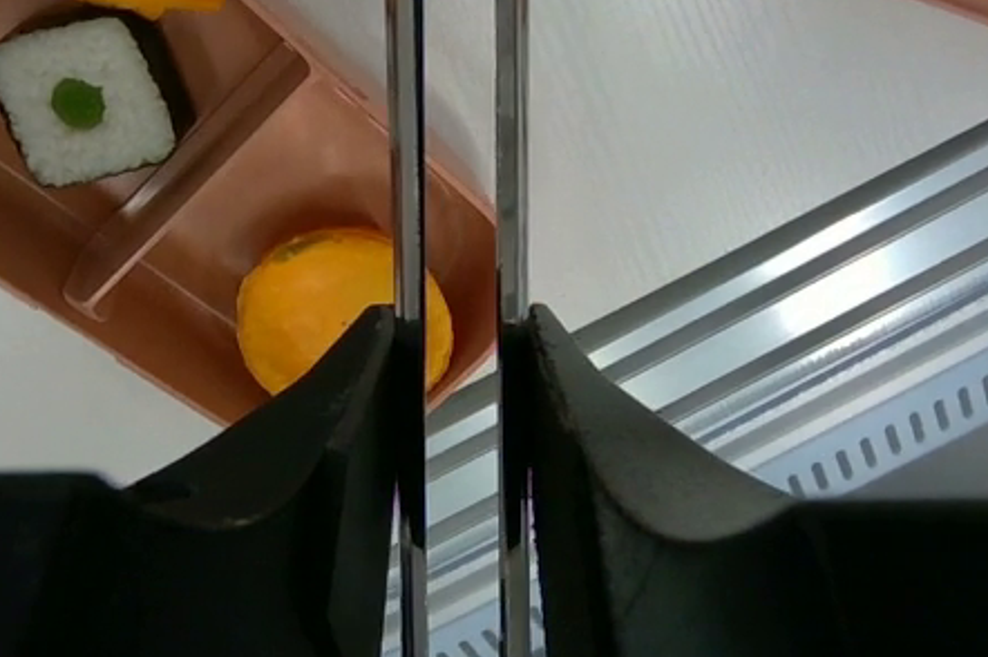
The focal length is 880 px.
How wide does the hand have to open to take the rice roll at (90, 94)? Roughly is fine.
0.04 m

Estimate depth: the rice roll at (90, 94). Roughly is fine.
0.23 m

